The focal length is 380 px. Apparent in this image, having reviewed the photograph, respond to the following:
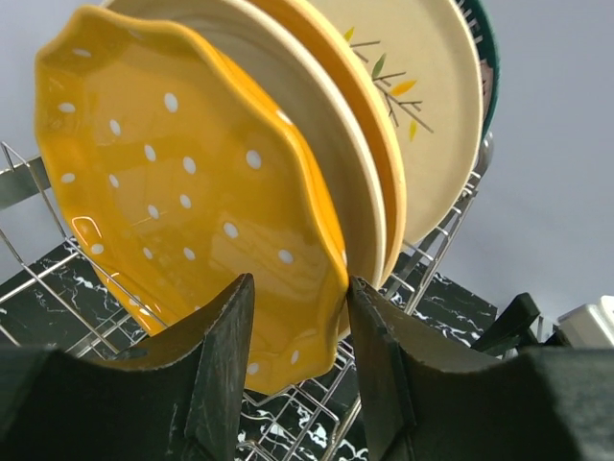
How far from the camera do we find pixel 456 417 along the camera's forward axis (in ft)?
0.174

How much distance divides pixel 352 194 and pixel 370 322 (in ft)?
0.185

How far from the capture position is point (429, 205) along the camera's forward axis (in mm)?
228

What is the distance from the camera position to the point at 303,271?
15.5 cm

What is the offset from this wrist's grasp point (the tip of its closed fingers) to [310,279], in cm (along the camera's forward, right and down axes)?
(0.5, 0.3, 0.0)

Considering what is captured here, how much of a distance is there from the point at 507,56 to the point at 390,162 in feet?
1.572

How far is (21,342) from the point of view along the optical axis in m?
0.501

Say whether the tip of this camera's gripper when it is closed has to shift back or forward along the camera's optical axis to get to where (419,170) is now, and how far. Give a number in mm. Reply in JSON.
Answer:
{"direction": "forward", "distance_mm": 76}

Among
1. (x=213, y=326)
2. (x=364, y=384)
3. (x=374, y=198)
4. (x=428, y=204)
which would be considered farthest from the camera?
(x=428, y=204)

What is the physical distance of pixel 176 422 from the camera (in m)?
0.061

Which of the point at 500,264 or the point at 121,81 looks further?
the point at 500,264

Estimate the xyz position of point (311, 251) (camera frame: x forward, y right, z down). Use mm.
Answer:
(145, 1, 7)

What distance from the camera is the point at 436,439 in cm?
6.0

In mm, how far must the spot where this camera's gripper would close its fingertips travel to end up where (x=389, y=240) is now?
43

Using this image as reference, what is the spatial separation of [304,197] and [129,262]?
16.2 cm

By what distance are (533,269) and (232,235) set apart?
68.6 centimetres

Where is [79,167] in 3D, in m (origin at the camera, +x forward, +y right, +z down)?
(0.215, -0.133, -0.039)

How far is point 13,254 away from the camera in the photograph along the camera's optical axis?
51.2cm

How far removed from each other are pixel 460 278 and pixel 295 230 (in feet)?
2.278

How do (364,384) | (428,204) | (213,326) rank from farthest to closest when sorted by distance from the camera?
(428,204), (364,384), (213,326)

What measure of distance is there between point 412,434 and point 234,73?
113 millimetres

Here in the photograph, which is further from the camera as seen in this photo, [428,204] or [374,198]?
[428,204]

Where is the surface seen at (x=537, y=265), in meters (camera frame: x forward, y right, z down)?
(0.678, 0.419, 0.057)

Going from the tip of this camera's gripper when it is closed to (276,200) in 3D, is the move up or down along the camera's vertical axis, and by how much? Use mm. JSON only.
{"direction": "up", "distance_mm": 32}

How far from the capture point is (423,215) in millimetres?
232

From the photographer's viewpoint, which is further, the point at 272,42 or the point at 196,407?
the point at 272,42

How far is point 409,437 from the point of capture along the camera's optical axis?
0.069 metres
